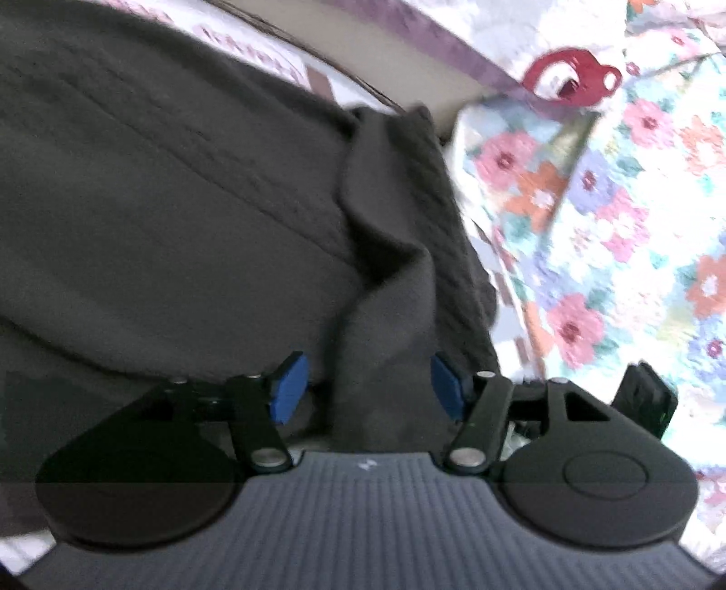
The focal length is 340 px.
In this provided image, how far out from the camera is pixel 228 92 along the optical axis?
0.732 ft

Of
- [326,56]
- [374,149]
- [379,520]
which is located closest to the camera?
[379,520]

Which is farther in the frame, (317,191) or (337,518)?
(317,191)

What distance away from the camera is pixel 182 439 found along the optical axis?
6.0 cm

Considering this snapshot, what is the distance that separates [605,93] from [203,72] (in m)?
0.73

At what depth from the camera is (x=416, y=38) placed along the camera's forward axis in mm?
401

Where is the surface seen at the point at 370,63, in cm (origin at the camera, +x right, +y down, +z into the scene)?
(0.8, -33.8, 45.6)

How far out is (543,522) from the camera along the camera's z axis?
0.04 meters

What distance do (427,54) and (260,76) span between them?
334 mm

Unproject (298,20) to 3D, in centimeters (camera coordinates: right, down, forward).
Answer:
(-8.9, -34.5, 34.9)

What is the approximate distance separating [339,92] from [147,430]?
1.484 feet

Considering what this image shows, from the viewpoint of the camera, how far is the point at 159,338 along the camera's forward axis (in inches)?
5.27

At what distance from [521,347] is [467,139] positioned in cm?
42.9

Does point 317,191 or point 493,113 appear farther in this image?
point 493,113

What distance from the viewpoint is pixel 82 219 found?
119 mm

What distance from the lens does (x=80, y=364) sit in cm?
10.2

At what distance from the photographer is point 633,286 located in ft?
1.95

